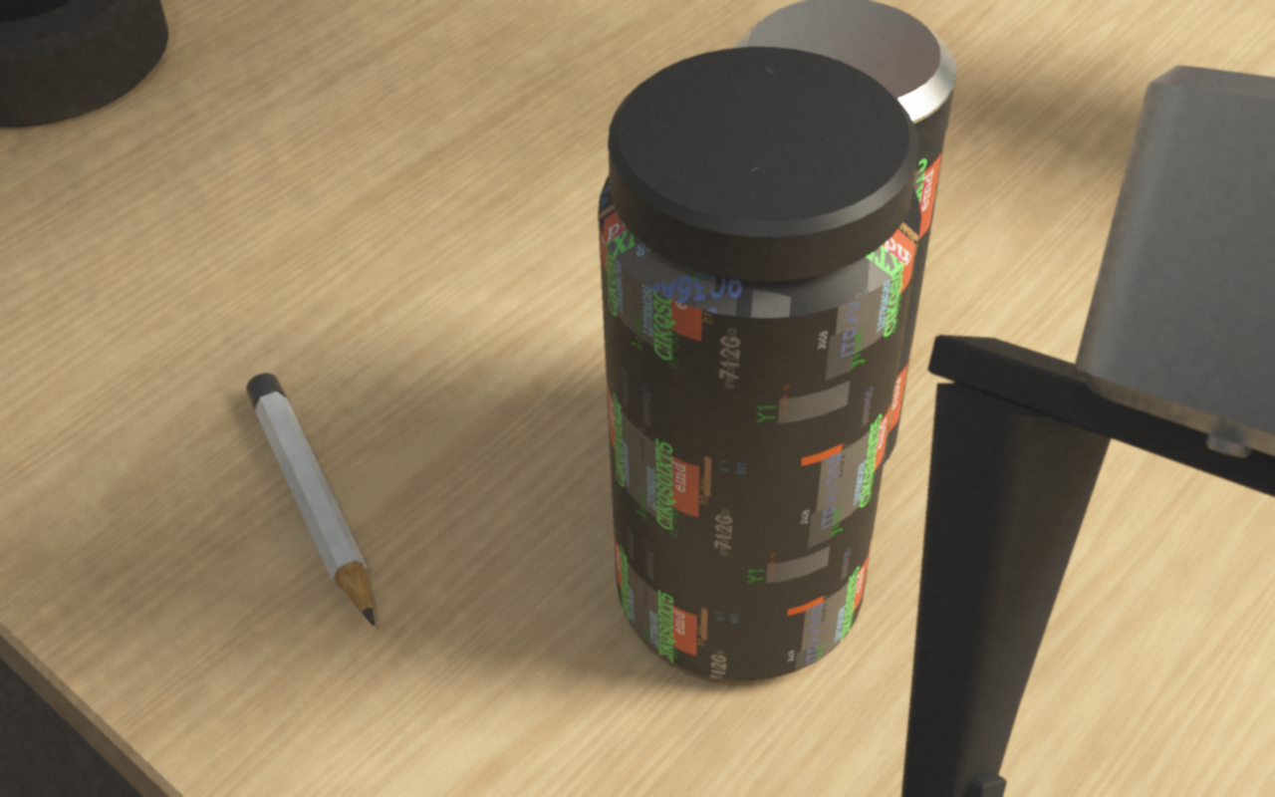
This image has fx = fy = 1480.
Say the depth of the pencil @ x=311, y=490. In inches, please. 16
What is the true 3D distance from the point at x=270, y=409 to the jar @ x=752, y=349 in inches? 8
What's the range from the camera to the jar @ x=752, y=349 in inches? 11
From the camera's point of view, which is nearer: the point at x=150, y=62 or the point at x=1218, y=181? point at x=1218, y=181
